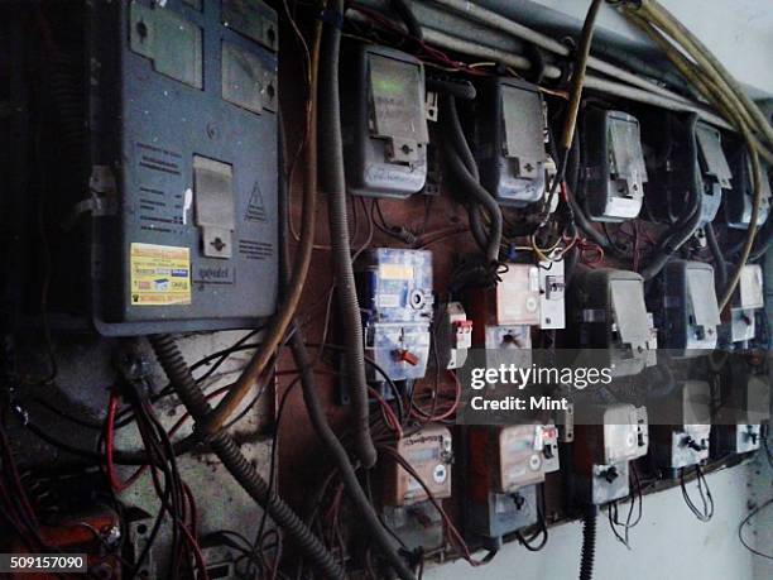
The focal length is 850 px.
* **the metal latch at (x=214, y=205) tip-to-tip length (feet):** 0.4
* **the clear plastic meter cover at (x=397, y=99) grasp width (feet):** 0.3
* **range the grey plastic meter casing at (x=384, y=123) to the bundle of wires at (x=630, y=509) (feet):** 3.6
